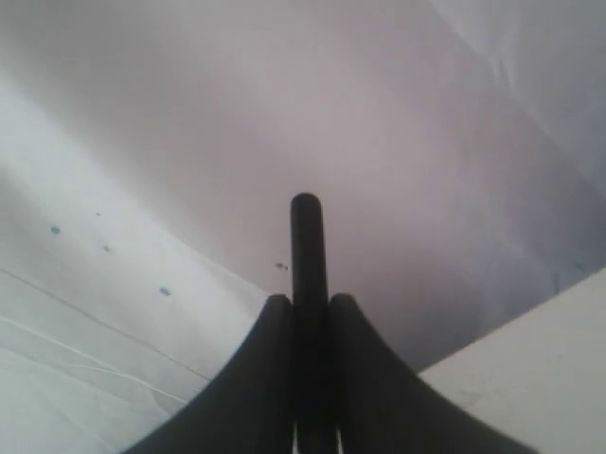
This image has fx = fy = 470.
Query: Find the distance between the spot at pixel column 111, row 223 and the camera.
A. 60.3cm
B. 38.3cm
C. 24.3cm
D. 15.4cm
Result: B
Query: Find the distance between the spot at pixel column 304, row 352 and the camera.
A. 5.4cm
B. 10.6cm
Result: B
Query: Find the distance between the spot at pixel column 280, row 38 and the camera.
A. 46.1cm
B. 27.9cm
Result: B
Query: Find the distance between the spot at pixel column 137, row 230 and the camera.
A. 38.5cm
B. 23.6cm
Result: A
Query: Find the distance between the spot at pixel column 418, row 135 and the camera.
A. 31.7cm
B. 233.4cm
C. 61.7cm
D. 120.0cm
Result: A
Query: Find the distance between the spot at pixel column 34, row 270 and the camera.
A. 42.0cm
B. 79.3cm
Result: A
